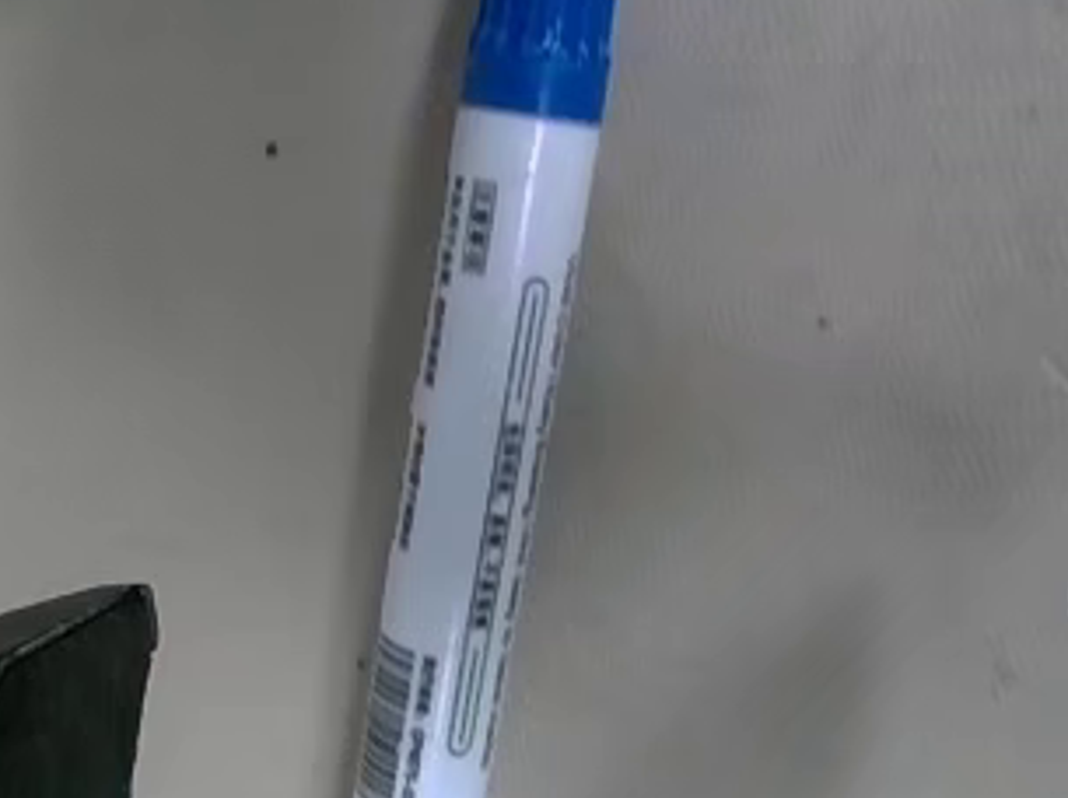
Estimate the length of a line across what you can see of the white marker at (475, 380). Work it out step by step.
Real span ≈ 1.3 cm
Edges: (417, 371), (555, 394)
Apparent span = √((555 − 417)² + (394 − 371)²) = 140 px
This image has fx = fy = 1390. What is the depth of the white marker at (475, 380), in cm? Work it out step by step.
Distance = focal length × real span ÷ apparent span = 1390 × 1.3 ÷ 140 = 12.9 cm
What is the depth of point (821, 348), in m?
0.125
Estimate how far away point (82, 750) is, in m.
0.089
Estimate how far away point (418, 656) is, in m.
0.140
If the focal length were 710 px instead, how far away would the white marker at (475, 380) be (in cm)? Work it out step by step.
Distance = focal length × real span ÷ apparent span = 710 × 1.3 ÷ 140 = 6.6 cm
